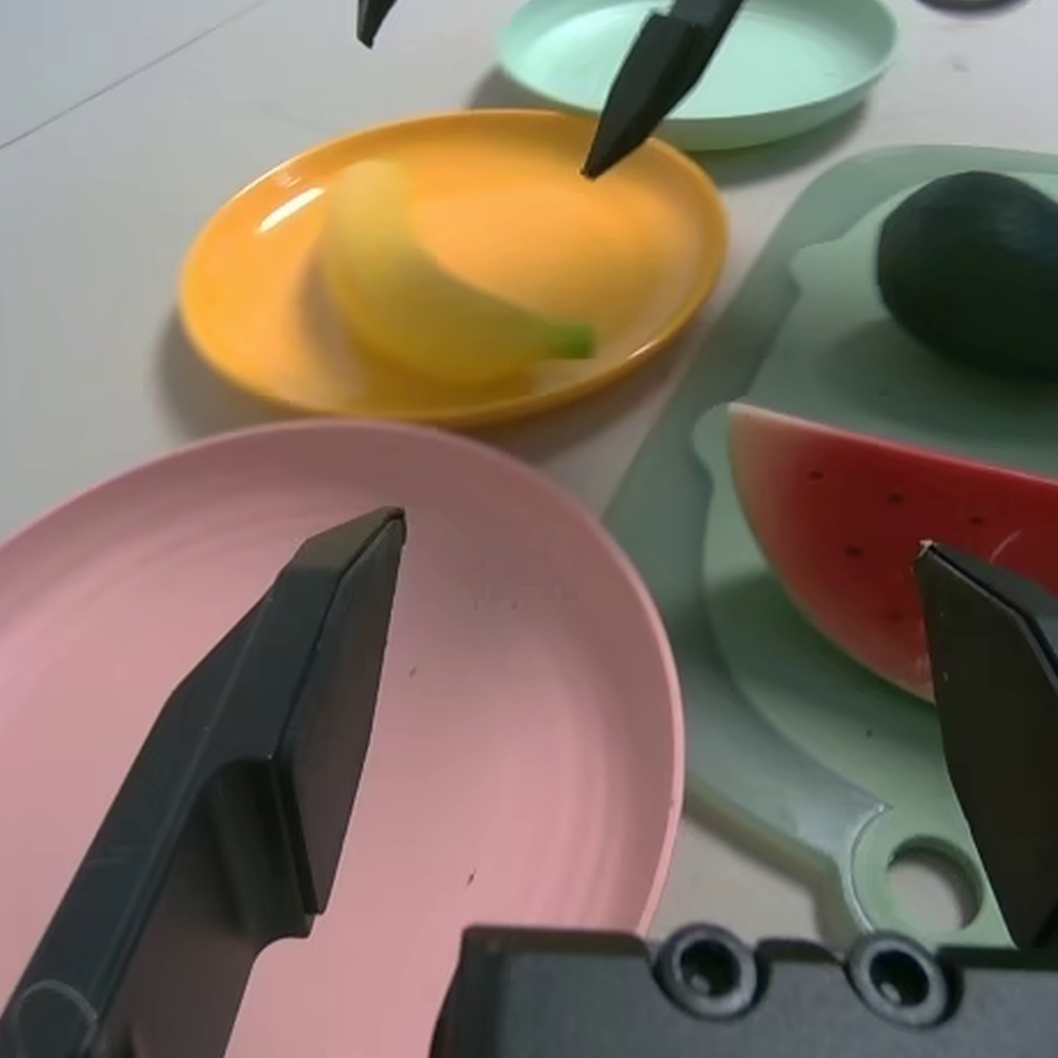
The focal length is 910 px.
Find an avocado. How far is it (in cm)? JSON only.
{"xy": [990, 270], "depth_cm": 23.8}
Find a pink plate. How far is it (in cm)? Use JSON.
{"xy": [520, 794], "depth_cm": 18.7}
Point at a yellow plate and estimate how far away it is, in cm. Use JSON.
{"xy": [622, 251], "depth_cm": 32.7}
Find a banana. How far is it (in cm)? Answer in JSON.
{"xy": [424, 320], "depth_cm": 26.6}
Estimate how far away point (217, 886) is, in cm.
7.7
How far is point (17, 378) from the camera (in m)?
0.307
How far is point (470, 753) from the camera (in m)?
0.194
